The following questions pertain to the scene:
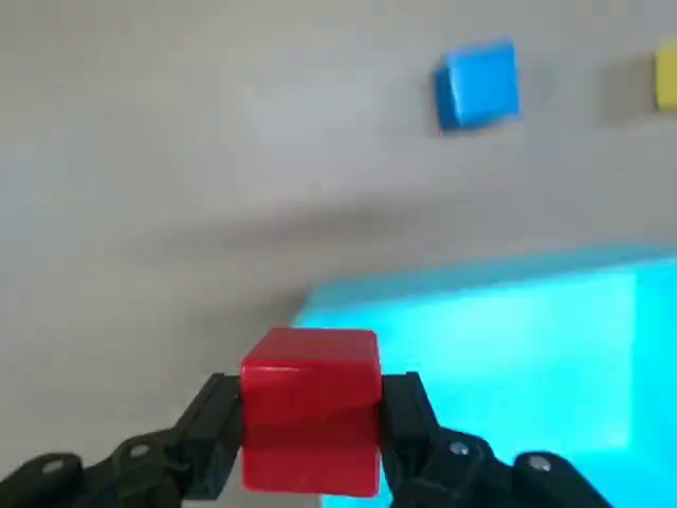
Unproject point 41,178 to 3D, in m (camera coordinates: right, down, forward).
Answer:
(-0.255, -0.068, 0.344)

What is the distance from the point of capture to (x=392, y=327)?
1.255 feet

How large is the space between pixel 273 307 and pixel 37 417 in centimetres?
25.8

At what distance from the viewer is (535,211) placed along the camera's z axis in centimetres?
36.4

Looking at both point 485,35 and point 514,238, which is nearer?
point 485,35

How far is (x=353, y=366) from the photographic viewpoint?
122 mm

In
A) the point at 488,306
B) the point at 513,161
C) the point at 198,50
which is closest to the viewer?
the point at 198,50

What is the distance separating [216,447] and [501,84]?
0.297 m

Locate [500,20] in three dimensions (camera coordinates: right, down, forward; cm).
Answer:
(12.9, -19.2, 32.8)

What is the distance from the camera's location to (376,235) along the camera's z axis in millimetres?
364

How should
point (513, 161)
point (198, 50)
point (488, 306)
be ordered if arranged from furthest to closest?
point (488, 306)
point (513, 161)
point (198, 50)

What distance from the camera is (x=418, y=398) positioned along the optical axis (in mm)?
123

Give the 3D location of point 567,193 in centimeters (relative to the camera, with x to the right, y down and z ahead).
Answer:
(20.1, -5.8, 36.1)

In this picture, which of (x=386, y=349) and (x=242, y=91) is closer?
(x=242, y=91)

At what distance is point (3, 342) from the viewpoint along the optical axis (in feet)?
1.232

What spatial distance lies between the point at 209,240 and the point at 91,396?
0.196m

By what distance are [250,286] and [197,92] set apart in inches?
6.66

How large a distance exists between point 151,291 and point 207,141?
5.68 inches

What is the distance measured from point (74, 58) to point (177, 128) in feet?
0.308

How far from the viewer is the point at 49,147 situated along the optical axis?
0.339 m

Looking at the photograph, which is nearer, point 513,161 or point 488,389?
point 513,161

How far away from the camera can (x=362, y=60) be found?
1.088 ft

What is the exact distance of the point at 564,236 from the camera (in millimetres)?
370
